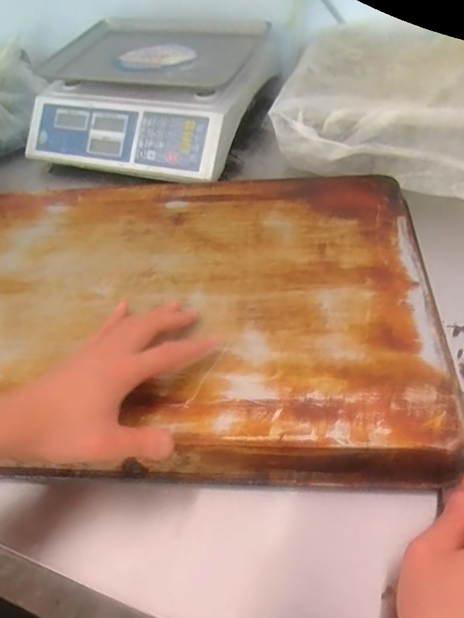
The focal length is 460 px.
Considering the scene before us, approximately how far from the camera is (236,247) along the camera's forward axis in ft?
1.717

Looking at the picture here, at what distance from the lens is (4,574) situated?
1.132m

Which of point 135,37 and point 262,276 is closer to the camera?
point 262,276

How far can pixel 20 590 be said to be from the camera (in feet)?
3.646

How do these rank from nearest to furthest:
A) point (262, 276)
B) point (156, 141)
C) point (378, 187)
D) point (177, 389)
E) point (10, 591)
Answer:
point (177, 389) < point (262, 276) < point (378, 187) < point (156, 141) < point (10, 591)

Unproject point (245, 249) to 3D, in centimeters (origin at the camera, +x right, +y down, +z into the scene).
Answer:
(1.6, -6.7, 52.0)

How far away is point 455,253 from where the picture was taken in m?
0.549

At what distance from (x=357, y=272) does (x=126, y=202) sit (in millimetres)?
311

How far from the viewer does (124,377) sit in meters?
0.389

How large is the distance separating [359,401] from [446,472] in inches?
3.34

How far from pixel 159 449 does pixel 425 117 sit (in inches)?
18.82

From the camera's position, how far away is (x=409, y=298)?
0.451m

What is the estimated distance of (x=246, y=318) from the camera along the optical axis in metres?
0.456

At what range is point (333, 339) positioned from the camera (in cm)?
42.8

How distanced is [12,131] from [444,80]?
2.351ft

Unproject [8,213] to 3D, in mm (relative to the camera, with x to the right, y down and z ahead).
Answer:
(-303, -130, 621)

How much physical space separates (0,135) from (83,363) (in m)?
0.564

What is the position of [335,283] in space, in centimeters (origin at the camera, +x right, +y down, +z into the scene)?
(10.7, -2.7, 47.5)

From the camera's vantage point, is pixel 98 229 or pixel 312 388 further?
pixel 98 229

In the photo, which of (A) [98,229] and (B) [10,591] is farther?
(B) [10,591]

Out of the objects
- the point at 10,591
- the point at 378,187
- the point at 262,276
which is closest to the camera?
the point at 262,276

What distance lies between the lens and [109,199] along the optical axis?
1.990 feet

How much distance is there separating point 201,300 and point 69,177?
16.66 inches
